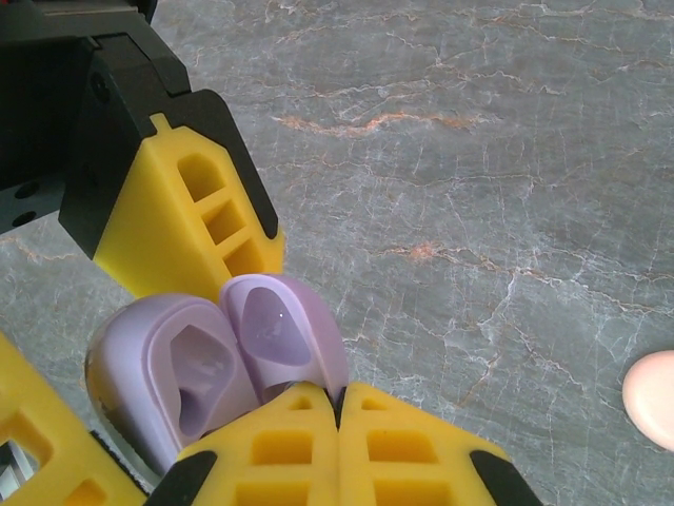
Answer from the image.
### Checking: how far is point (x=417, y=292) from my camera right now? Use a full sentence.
Seen from the camera, point (x=417, y=292) lies at a depth of 0.280 m.

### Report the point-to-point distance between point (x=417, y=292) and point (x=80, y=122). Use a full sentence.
The distance separating point (x=417, y=292) and point (x=80, y=122) is roughly 0.226 m.

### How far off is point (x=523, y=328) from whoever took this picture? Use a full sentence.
The distance from the camera to point (x=523, y=328) is 0.250 m.

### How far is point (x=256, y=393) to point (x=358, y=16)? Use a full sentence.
Measured in 3D, the distance from point (x=256, y=393) to point (x=358, y=16) is 0.359 m.

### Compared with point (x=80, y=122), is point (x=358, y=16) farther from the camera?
yes

